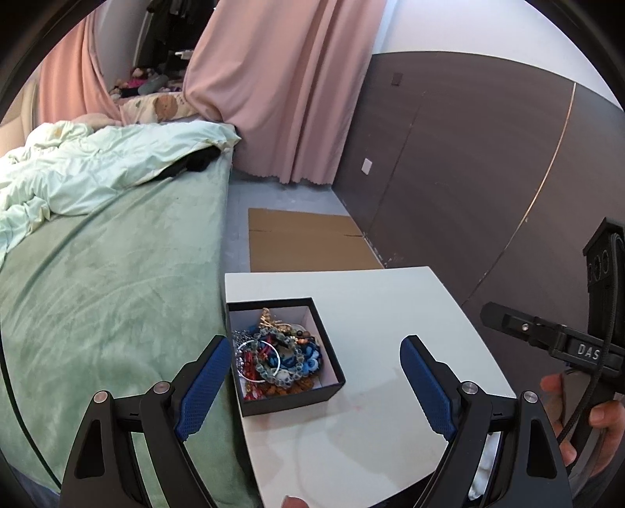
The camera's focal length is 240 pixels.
* **the spot at pixel (333, 72) distance from lens:** 115 cm.
* **pixel of the white table:** (391, 313)
